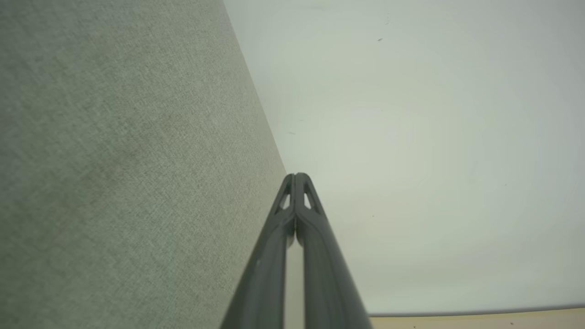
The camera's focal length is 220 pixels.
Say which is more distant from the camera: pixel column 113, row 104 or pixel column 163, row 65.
The farther one is pixel column 163, row 65.
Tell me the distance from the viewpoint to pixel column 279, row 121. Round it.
Maybe 60 cm.
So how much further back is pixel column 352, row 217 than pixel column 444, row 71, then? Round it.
Pixel column 352, row 217 is 29 cm farther back.
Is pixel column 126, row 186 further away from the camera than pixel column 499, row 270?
No.
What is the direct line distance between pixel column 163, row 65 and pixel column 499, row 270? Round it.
Looks like 121 cm.
